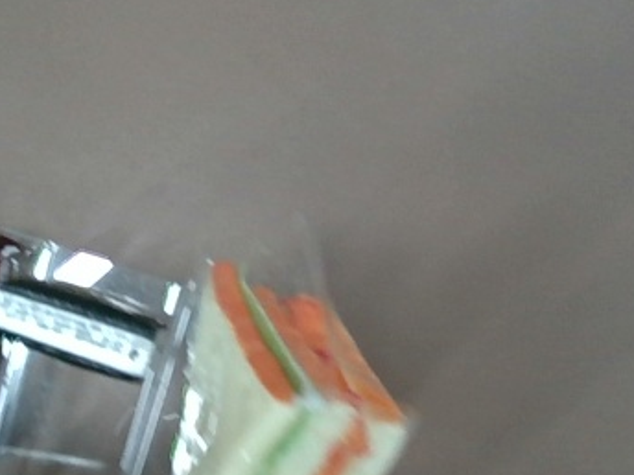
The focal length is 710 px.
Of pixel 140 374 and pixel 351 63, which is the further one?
pixel 351 63

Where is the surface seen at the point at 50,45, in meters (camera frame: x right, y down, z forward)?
(-0.170, -0.123, 0.449)

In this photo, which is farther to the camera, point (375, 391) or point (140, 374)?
point (140, 374)

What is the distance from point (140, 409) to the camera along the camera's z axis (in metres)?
0.434

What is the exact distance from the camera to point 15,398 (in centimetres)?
41.4

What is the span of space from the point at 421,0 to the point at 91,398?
330mm

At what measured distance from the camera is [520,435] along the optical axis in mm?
467

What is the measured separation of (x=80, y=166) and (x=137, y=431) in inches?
6.82

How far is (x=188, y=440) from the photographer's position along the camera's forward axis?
26.3 centimetres

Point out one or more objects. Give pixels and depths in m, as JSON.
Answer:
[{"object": "sandwich", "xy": [277, 450], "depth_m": 0.209}]

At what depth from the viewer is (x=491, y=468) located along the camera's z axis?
0.463 m

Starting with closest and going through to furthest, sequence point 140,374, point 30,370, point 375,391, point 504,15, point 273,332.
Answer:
point 375,391 < point 273,332 < point 140,374 < point 30,370 < point 504,15

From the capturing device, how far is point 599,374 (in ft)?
1.561

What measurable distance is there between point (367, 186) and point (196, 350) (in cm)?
21.9

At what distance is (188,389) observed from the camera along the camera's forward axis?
0.275 metres

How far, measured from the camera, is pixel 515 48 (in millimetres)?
485

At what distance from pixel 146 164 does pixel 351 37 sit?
15.4 centimetres

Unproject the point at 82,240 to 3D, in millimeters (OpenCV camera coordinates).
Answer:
(-150, 1, 442)
